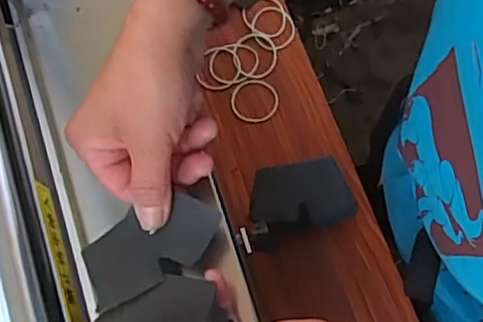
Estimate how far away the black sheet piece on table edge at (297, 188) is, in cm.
57.0
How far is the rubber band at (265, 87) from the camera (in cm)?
62.6
